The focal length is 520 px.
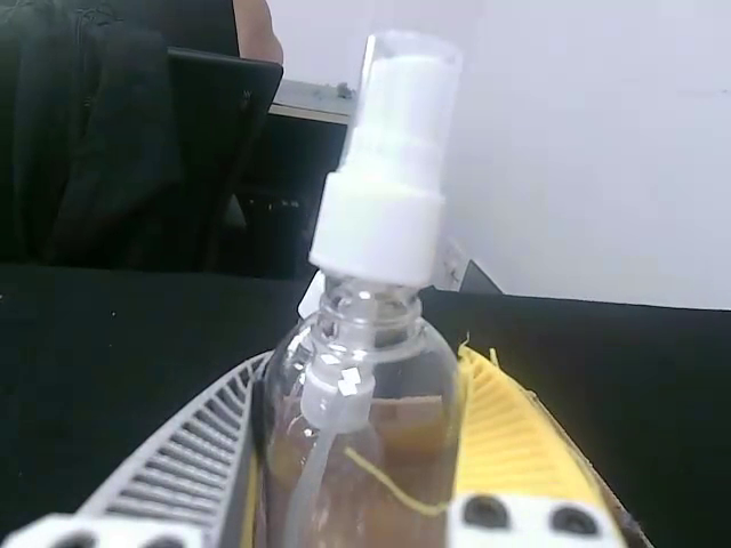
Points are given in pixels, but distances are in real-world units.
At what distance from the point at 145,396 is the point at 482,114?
1.358 meters

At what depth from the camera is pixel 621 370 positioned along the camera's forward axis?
40.7 cm

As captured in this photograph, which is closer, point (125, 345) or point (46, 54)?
point (125, 345)

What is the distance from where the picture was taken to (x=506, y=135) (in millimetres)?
1338

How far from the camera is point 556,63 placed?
1160mm

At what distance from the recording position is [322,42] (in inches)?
70.72

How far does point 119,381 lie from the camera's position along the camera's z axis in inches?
11.55

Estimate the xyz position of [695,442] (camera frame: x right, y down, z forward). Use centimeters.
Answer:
(22.7, 11.6, 34.4)

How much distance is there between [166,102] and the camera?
0.590 metres

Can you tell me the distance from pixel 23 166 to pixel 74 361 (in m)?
0.335

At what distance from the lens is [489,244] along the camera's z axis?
1.375 m

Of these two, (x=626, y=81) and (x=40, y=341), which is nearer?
(x=40, y=341)

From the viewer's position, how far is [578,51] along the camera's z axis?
3.580ft

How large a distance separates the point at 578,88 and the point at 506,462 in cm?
115.9

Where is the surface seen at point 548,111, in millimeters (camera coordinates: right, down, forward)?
(444, -352, 1175)

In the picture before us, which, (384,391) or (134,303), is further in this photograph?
(134,303)

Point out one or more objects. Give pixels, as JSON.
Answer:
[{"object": "upright clear bottle", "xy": [366, 400]}]

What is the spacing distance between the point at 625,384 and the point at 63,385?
378 mm
